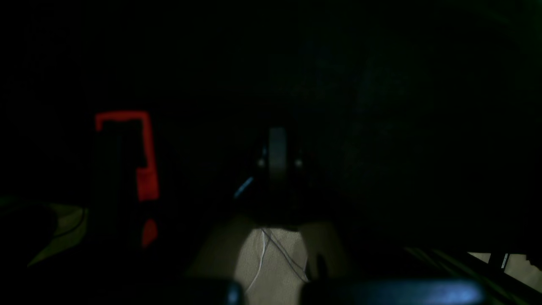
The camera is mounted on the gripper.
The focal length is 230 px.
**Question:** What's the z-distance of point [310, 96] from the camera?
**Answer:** roughly 15.4 centimetres

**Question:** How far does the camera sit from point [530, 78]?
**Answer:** roughly 17.4 centimetres

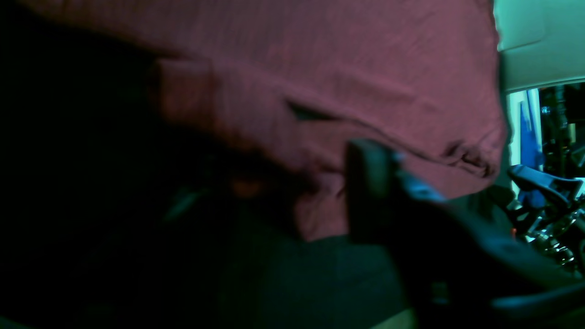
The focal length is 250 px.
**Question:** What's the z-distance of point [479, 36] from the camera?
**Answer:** roughly 42.0 centimetres

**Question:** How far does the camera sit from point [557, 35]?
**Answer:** roughly 58.0 centimetres

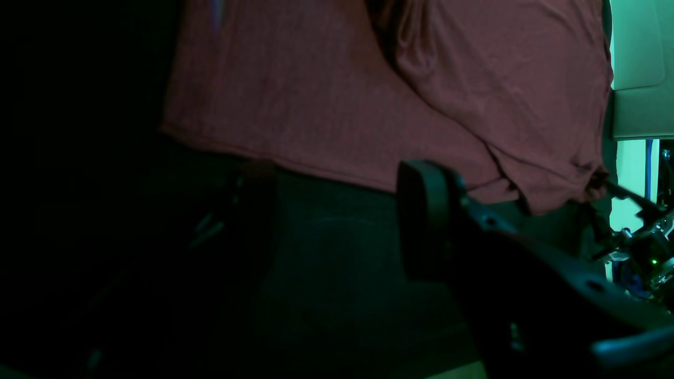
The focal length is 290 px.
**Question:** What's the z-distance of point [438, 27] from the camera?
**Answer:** roughly 23.6 centimetres

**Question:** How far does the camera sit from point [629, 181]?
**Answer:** roughly 72.4 centimetres

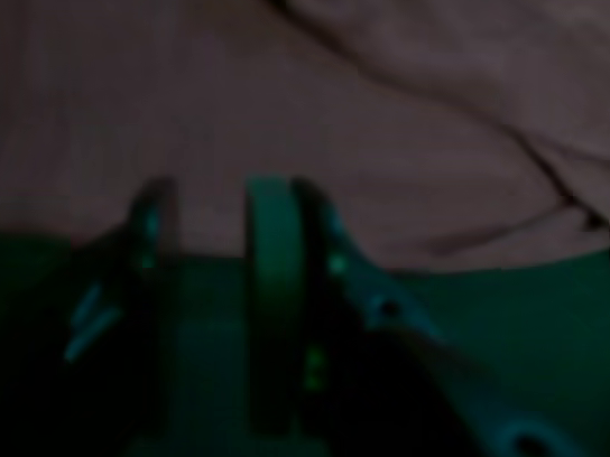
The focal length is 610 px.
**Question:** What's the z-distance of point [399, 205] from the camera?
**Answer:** roughly 25.4 centimetres

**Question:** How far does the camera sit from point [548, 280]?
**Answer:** roughly 32.6 centimetres

